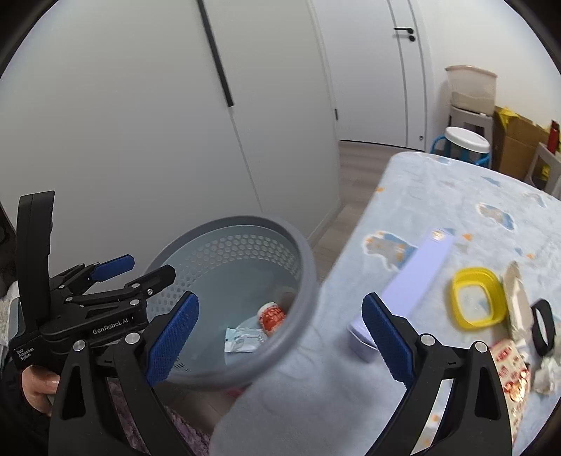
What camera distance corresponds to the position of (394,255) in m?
0.23

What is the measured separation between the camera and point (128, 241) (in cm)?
33.4

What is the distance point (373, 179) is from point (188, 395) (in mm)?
1444

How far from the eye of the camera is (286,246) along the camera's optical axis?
0.998 feet

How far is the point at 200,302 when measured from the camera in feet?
1.27

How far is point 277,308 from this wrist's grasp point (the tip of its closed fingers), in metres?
0.32

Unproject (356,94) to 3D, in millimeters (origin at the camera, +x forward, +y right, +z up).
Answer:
(1405, 614, 1146)

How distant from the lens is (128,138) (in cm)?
27.9

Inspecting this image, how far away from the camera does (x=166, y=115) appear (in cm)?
32.0

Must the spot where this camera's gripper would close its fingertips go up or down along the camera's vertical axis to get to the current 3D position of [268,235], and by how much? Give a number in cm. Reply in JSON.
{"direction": "up", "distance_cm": 3.7}

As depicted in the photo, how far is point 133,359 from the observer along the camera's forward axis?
0.05 meters

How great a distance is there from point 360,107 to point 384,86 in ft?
0.96

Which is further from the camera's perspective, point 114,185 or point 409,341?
point 114,185

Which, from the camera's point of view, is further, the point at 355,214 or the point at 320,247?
the point at 355,214

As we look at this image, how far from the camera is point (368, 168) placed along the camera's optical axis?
1.34m

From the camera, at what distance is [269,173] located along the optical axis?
0.60 meters

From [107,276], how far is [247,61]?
0.54m

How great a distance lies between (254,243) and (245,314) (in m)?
0.21

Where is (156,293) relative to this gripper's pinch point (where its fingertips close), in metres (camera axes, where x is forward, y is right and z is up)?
(0.021, -0.103, -0.011)

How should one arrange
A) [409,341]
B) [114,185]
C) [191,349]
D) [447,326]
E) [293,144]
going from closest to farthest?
1. [409,341]
2. [447,326]
3. [114,185]
4. [191,349]
5. [293,144]

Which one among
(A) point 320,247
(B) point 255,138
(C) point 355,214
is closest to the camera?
(B) point 255,138

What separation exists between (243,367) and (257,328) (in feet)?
1.00

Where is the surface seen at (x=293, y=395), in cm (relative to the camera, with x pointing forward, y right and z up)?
(14.7, 1.1, -13.7)

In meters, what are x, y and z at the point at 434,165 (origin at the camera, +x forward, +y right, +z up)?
(0.373, 0.344, 0.156)

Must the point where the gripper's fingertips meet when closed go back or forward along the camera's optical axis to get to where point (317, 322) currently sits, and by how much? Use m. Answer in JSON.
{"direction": "forward", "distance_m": 0.069}

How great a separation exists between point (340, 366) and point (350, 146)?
1842mm

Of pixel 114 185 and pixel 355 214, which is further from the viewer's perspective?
pixel 355 214
